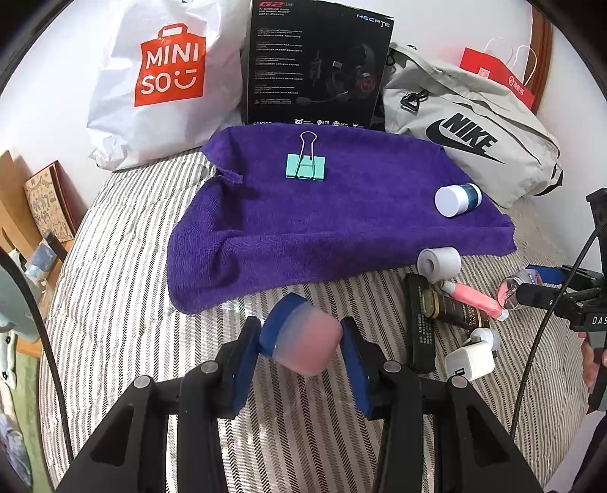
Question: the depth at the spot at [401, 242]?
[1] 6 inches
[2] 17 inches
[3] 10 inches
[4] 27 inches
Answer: [1] 6 inches

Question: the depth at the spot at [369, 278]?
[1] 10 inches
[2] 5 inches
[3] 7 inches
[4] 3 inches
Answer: [3] 7 inches

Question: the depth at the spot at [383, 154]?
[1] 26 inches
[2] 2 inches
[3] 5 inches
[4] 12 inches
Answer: [4] 12 inches

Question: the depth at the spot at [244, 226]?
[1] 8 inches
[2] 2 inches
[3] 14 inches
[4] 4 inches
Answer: [1] 8 inches

